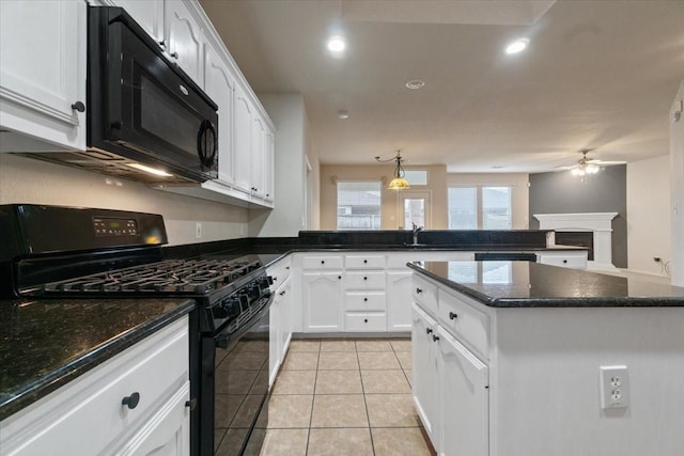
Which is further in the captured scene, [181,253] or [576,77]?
[576,77]

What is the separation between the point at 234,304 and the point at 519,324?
0.97 m

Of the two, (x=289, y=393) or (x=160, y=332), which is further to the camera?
(x=289, y=393)

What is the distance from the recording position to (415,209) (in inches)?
322

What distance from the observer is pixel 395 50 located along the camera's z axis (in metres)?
2.68

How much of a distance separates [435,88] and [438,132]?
1805 millimetres

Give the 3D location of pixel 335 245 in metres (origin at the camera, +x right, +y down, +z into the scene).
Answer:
(-0.08, 0.19, 3.58)

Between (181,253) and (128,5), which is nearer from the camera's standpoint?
(128,5)

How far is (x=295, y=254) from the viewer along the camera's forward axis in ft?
10.3

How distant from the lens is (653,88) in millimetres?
3482

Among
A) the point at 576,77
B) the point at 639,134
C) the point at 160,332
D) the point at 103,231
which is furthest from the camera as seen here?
the point at 639,134

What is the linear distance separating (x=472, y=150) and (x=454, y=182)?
308 centimetres

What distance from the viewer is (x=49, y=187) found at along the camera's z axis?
115 centimetres

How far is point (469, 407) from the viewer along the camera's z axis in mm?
1093

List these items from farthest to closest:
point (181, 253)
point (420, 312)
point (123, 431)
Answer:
point (181, 253) > point (420, 312) > point (123, 431)

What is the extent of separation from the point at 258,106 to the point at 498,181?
27.9 feet

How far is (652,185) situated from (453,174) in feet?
14.1

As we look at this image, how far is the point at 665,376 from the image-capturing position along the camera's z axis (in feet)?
3.16

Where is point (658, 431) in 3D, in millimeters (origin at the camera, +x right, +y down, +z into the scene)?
(960, 618, 963)

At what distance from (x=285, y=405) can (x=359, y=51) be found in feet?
9.03

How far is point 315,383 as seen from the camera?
2.30 meters

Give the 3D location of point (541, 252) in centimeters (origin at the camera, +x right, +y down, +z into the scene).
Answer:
(198, 24, 316)

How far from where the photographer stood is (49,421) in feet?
1.61
